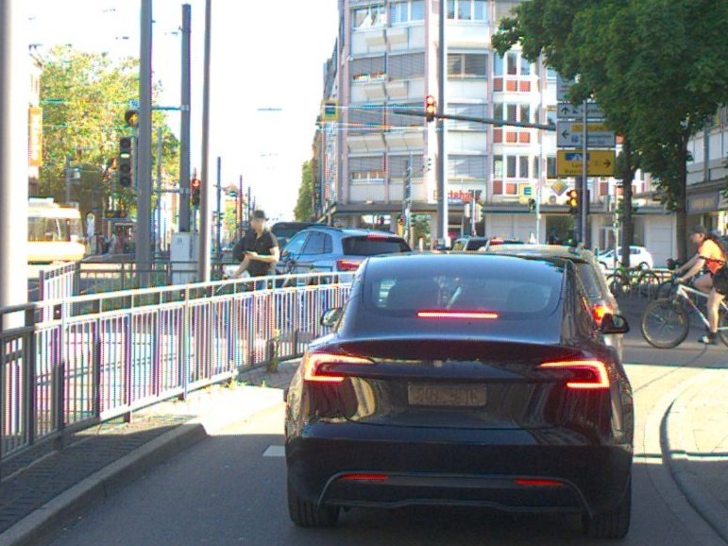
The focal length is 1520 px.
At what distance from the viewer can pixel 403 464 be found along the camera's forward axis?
295 inches

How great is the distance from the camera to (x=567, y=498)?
7396mm

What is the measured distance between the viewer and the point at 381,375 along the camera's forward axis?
24.7ft

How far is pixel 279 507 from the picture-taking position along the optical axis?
871 centimetres

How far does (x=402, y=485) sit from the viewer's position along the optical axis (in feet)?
24.5

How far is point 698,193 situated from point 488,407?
40866mm

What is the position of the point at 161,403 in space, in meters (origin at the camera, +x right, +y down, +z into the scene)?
(-1.64, 1.02, 12.46)

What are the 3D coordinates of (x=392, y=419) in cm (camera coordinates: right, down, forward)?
(14, 69, 751)

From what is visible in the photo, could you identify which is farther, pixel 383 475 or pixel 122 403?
pixel 122 403

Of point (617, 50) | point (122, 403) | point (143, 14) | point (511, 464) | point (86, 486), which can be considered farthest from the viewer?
point (617, 50)

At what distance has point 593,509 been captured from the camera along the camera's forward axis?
770 centimetres

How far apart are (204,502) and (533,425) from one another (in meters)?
2.41

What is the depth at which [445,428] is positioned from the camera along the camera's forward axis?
24.3 ft

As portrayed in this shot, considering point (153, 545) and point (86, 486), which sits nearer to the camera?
point (153, 545)

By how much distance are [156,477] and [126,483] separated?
391 mm

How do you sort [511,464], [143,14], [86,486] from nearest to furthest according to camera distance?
[511,464]
[86,486]
[143,14]

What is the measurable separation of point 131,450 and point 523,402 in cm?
356

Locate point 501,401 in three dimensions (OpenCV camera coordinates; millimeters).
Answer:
(670, 600, 7436)

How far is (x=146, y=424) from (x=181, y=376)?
4.74 ft

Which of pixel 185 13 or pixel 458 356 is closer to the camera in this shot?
pixel 458 356

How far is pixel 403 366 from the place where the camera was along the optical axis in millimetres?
7531

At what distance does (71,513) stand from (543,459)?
8.16 feet

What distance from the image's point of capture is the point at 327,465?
24.8 feet
